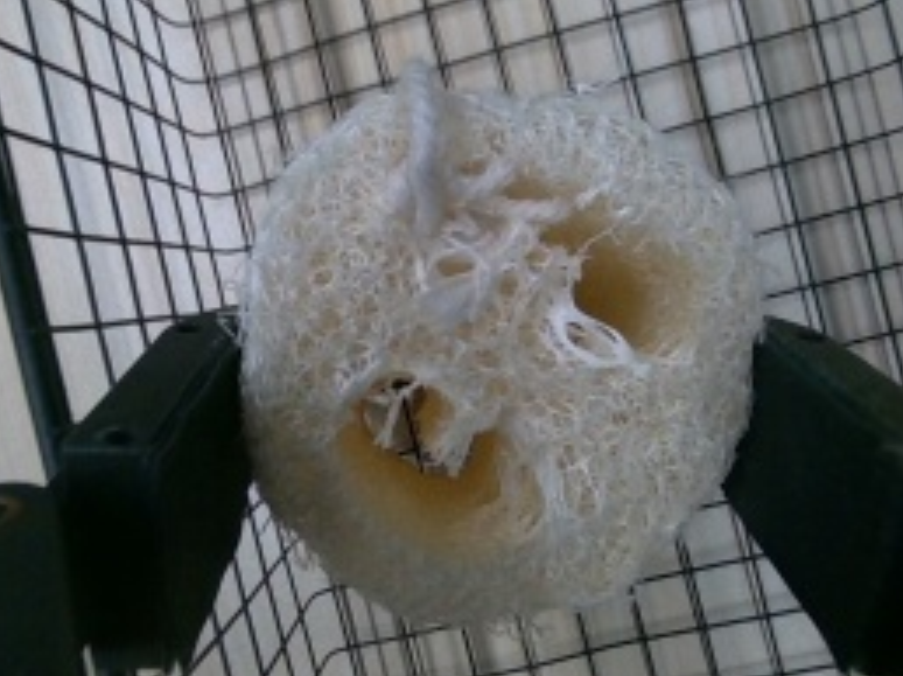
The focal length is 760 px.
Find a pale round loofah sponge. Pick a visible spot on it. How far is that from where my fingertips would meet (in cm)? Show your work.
Where the fingertips would meet: pixel (472, 345), depth ≈ 11.2 cm
Pale round loofah sponge: pixel (502, 320), depth ≈ 7.1 cm
Forward = object depth - fingertip depth = 7.1 - 11.2 = -4.1 cm
Right of the fingertips ≈ 0.0 cm
Down from the fingertips ≈ -0.5 cm
Distance = sqrt(forward^2 + right^2 + down^2) = sqrt((-4.1)^2 + 0.0^2 + (-0.5)^2) = 4.1 cm
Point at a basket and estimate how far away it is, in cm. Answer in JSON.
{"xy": [873, 36], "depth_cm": 15.6}
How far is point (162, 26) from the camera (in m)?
0.174
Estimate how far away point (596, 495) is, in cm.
7.3
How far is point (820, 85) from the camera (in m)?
0.158
